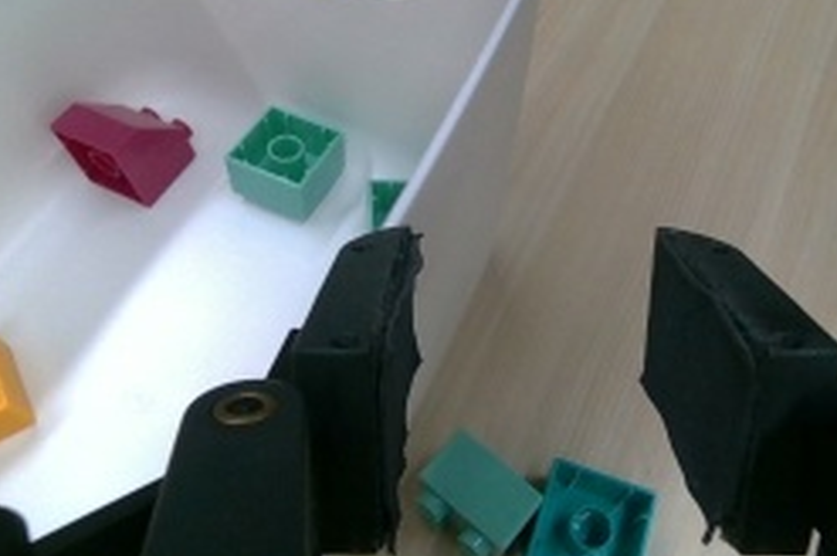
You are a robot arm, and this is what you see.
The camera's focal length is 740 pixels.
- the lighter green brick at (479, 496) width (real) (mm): 31
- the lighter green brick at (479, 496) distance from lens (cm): 20.7
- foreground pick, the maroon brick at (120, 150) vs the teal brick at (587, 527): teal brick
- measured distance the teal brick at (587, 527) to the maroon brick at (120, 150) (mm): 200
